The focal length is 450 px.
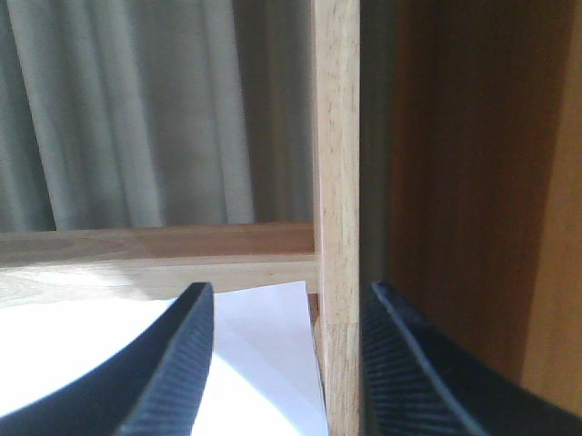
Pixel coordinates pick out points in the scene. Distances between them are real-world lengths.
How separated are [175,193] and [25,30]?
0.271 metres

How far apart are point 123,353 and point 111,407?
0.017 m

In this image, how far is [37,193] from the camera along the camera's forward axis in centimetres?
62.3

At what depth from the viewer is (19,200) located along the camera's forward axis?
2.049ft

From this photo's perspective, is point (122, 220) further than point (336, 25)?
Yes

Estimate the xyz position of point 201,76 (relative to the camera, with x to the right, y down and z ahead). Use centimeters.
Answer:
(-11.7, -16.8, 59.7)

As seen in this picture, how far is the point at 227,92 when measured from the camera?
1.946 ft

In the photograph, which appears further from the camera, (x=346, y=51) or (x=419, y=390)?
(x=346, y=51)

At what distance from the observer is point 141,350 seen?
8.3cm

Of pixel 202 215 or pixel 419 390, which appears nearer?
pixel 419 390

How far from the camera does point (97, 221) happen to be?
2.055 ft

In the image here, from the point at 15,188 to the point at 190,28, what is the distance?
1.060 feet

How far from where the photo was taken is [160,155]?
2.089 ft

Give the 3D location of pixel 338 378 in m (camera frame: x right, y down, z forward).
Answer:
(0.022, 0.077, 0.199)

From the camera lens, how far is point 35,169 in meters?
0.617

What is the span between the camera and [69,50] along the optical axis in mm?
577

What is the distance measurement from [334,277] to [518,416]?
115 mm
